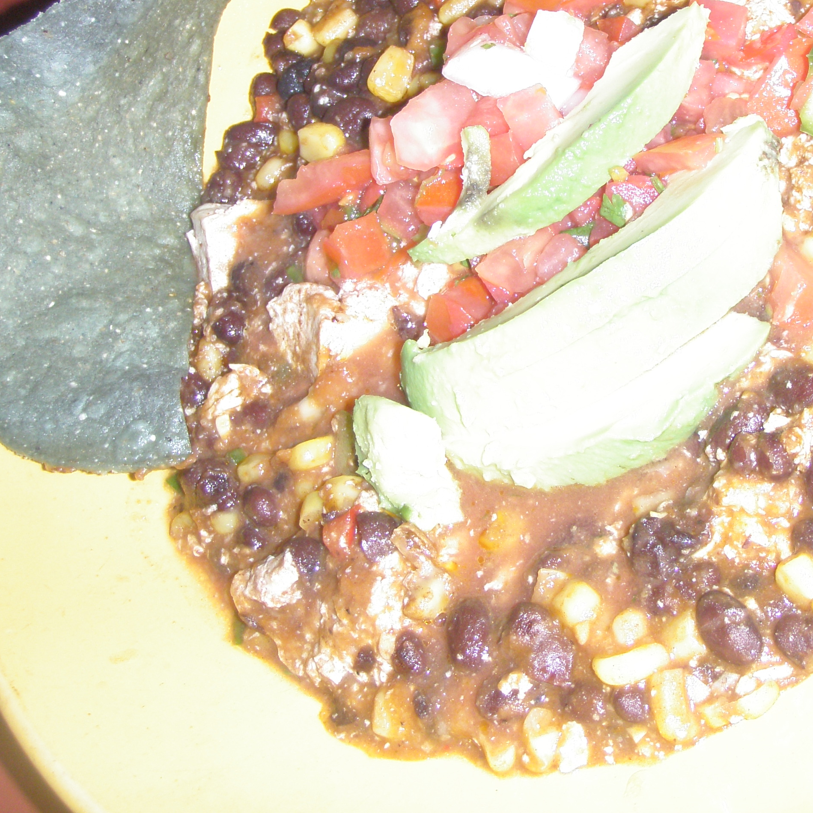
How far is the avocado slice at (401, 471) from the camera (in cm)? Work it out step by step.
Edges: (382, 397), (424, 530)
Real span ≈ 2.4 cm
Apparent span = √((424 - 382)² + (530 - 397)²) = 139 px
Focal length ≈ 1710 px
Distance = focal length × real span / apparent span = 1710 × 2.4 / 139 = 29.5 cm
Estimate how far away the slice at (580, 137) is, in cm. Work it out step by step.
Edges: (438, 263), (704, 8)
Real span ≈ 6.9 cm
Apparent span = √((704 - 438)² + (263 - 8)²) = 368 px
Distance = focal length × real span / apparent span = 1710 × 6.9 / 368 = 32.1 cm
